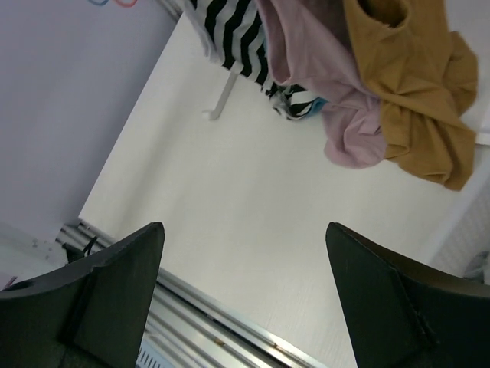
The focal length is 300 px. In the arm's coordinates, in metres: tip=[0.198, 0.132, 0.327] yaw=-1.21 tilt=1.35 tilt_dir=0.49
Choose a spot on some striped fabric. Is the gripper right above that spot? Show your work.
Striped fabric: pixel (228, 27)
Spot straight below the gripper: (368, 291)
Offset right in the image ≈ -0.097 m
Offset up in the image ≈ 0.354 m
Image right, in the arm's axes = (cos(yaw), sin(yaw)) = (cos(-1.21), sin(-1.21)) = (0.353, -0.936)
Image up, in the arm's axes = (-sin(yaw), cos(yaw)) = (0.936, 0.353)
Move = offset right · image right + offset up · image up = -0.097 · (0.353, -0.936) + 0.354 · (0.936, 0.353) = (0.297, 0.216) m
Target = tip + move = (0.198, 0.132) + (0.297, 0.216) = (0.495, 0.348) m
Length of the move = √(0.297² + 0.216²) = 0.367 m
Lined up (within 0.02 m)? 0.367 ≥ 0.02, so no
